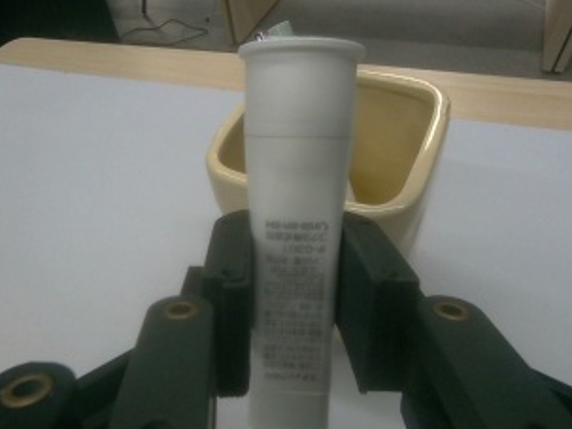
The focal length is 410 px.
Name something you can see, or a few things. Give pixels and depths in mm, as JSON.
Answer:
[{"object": "white plastic tube", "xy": [295, 244], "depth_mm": 86}]

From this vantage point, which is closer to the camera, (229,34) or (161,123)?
(161,123)

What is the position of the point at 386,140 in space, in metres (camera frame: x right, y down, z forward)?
(0.048, -0.036, 0.203)

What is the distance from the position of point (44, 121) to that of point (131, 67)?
0.131 metres

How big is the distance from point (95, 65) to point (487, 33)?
1.619m

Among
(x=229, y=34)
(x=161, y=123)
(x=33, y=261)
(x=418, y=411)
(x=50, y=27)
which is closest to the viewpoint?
(x=418, y=411)

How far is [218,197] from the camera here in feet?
0.545

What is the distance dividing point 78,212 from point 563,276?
320 mm

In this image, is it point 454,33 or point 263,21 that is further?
point 263,21

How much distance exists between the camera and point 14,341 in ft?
0.780

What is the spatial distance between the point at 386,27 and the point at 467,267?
67.58 inches

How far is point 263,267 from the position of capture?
0.087 meters

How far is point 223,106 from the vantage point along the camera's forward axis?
1.207 feet

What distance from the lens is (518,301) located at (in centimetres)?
23.2

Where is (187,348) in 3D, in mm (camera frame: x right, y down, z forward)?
(-15, 20, 60)

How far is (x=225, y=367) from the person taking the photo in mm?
75

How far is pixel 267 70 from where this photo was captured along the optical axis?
7.9 centimetres

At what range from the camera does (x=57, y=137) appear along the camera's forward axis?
1.191 feet
